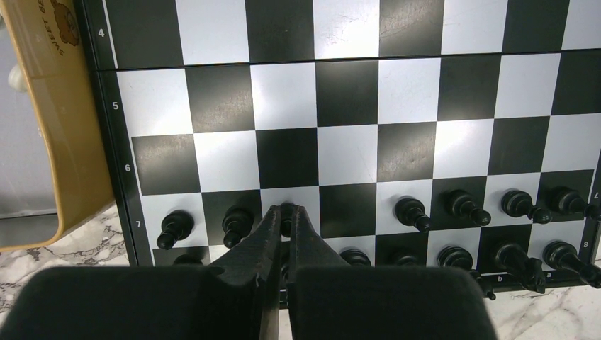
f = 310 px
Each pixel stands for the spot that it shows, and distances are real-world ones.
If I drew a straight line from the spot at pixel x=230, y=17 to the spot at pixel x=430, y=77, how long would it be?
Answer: 4.0 in
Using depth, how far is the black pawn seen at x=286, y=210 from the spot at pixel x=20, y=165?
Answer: 6.0 in
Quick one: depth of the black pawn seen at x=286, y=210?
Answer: 5.5 in
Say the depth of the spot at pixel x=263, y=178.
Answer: 6.4 in
